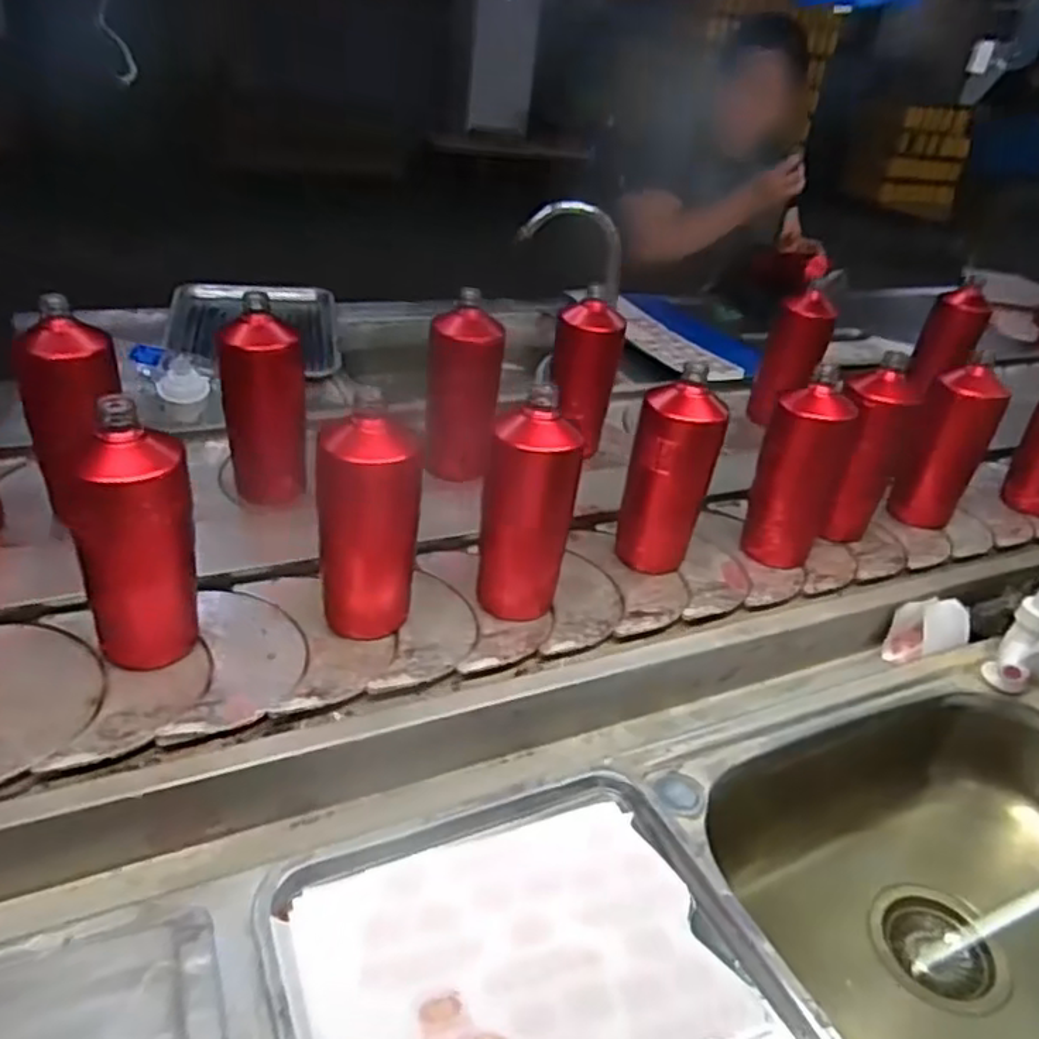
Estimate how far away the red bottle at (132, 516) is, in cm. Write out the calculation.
Opposite edges: (122, 393), (141, 672)
True span ≈ 21.1 cm
Span in the image = √((141 - 122)² + (672 - 393)²) = 280 px
Focal length ≈ 810 px
Depth = focal length · true span / span in the image = 810 · 21.1 / 280 = 61.0 cm
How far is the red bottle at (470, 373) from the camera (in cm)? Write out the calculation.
Opposite edges: (469, 287), (456, 482)
True span ≈ 22.2 cm
Span in the image = √((469 - 456)² + (482 - 287)²) = 195 px
Depth = focal length · true span / span in the image = 810 · 22.2 / 195 = 92.2 cm
